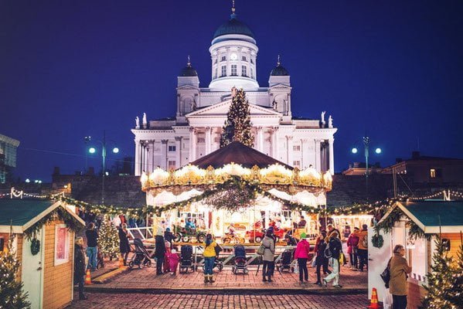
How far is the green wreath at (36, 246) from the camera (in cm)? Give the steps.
Opposite edges: (35, 237), (35, 255)
Actual size ≈ 36.3 cm
Apparent size = 255 - 237 = 18 px
Focal length ≈ 520 px
Distance from the camera = focal length × actual size / apparent size = 520 × 36.3 / 18 = 1048.7 cm
